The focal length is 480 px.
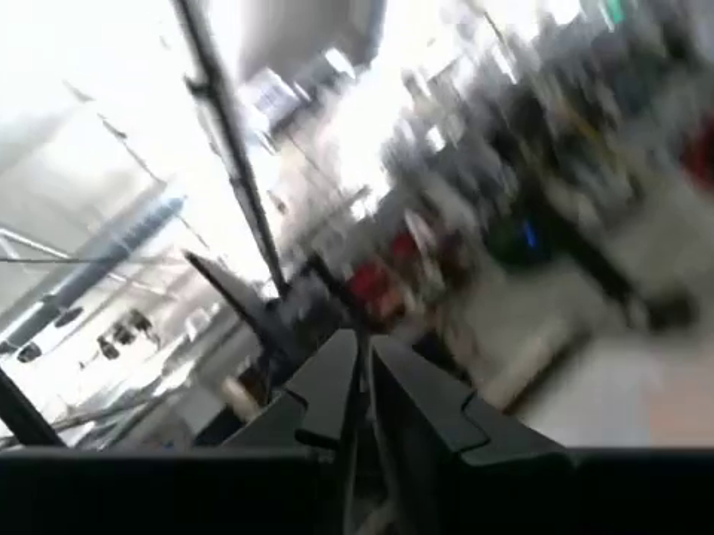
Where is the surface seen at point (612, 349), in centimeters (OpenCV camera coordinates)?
(39.5, 12.9, 77.8)

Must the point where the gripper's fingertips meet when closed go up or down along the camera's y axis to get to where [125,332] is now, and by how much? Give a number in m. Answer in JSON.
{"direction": "down", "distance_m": 0.458}

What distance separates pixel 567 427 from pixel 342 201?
267.1 centimetres

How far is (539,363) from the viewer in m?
0.843

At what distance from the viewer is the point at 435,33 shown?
3010 millimetres

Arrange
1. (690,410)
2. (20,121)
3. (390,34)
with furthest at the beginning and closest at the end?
(390,34) > (20,121) > (690,410)

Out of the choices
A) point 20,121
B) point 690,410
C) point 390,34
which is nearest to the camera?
point 690,410

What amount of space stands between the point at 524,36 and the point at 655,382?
294.5cm

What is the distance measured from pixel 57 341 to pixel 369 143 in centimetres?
253.9

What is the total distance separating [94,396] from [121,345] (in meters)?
0.387

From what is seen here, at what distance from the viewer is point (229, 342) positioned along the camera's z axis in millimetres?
3633

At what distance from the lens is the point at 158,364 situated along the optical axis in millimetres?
3442

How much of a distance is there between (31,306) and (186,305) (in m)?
1.031

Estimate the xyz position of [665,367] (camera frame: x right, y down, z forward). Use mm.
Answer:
(380, 124, 622)

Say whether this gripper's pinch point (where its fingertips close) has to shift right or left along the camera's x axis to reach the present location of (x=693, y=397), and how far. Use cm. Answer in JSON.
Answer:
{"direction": "right", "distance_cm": 35.0}

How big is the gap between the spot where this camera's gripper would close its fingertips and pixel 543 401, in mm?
758

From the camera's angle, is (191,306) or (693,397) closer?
(693,397)

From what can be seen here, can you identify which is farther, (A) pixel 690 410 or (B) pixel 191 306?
(B) pixel 191 306

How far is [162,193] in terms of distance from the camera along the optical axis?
298.0 cm

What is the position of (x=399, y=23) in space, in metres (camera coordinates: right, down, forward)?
(0.253, -1.487, 2.956)

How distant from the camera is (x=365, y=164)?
319.4 centimetres

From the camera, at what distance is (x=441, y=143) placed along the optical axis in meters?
3.166

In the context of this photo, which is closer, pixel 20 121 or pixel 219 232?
pixel 20 121

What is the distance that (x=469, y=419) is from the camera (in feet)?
0.226

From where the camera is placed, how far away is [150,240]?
310.4 centimetres

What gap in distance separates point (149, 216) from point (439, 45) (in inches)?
83.59

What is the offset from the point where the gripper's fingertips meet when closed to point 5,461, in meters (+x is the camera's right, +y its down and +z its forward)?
(-0.027, -0.005, -0.077)
